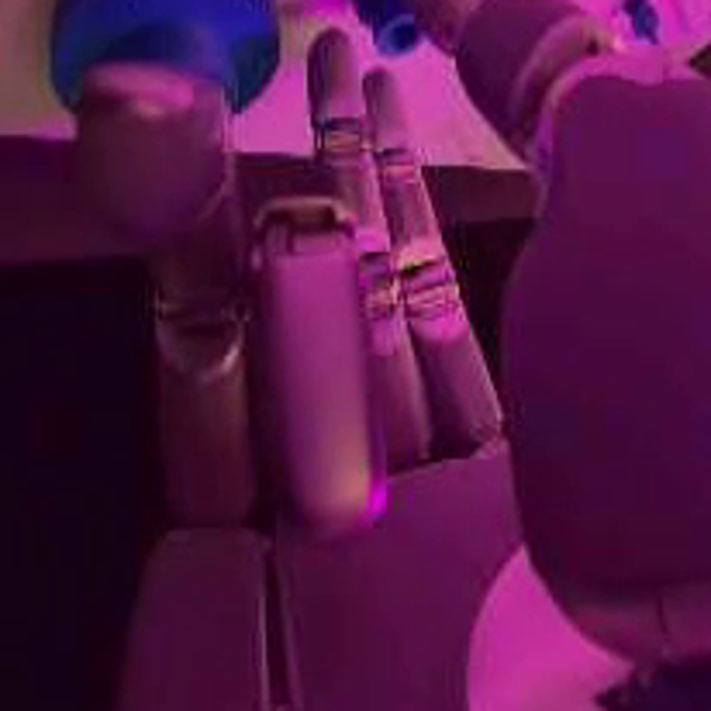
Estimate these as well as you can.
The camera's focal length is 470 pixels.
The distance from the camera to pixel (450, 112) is 20.8 cm.
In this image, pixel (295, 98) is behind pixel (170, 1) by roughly 7.3 cm.
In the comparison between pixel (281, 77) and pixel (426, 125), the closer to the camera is pixel (281, 77).
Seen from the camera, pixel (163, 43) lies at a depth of 9.7 cm.
